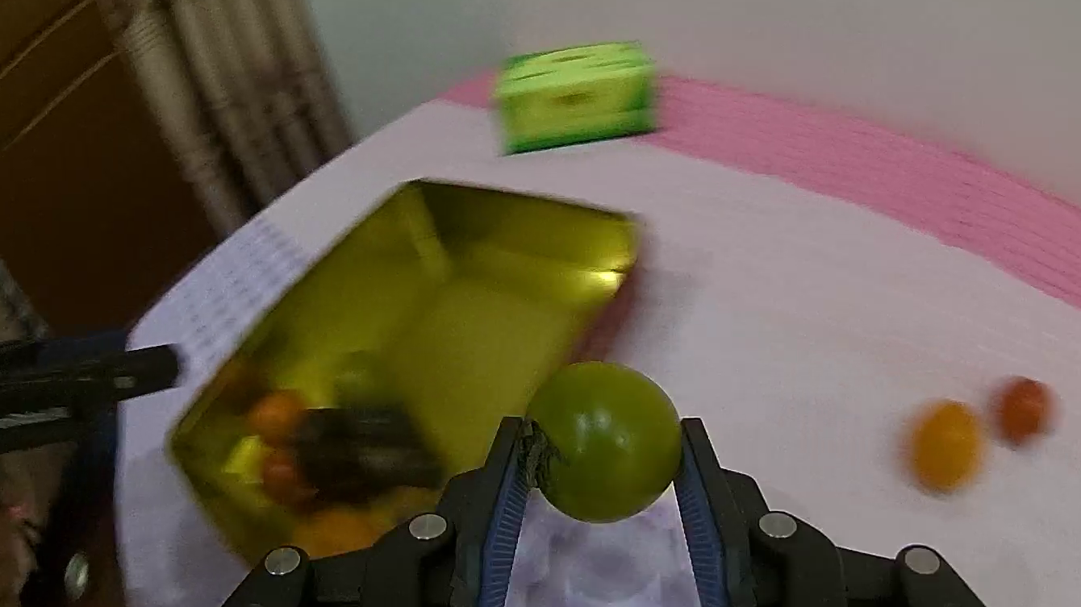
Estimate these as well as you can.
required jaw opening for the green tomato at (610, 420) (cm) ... 2.7
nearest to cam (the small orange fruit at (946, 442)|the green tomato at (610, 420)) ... green tomato
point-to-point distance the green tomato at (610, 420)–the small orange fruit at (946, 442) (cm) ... 15.6
